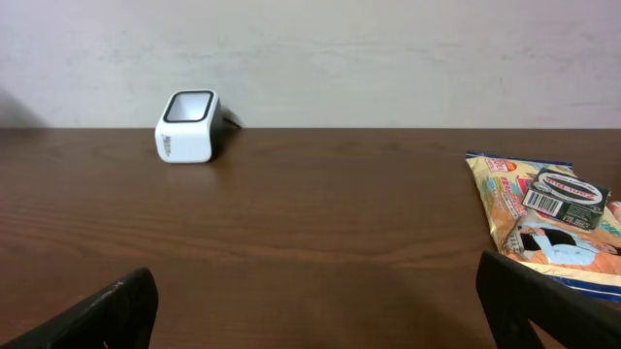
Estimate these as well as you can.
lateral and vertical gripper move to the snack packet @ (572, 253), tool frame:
right by 23.6 centimetres / down by 11.0 centimetres
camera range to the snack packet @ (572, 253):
27.8 centimetres
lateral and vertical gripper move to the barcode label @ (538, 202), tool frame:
right by 23.7 centimetres / down by 9.0 centimetres
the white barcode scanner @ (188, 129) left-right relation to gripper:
left
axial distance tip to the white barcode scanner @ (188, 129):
39.6 centimetres
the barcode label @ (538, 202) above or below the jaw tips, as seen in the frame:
above
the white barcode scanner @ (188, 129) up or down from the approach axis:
down
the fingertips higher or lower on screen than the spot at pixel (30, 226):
lower
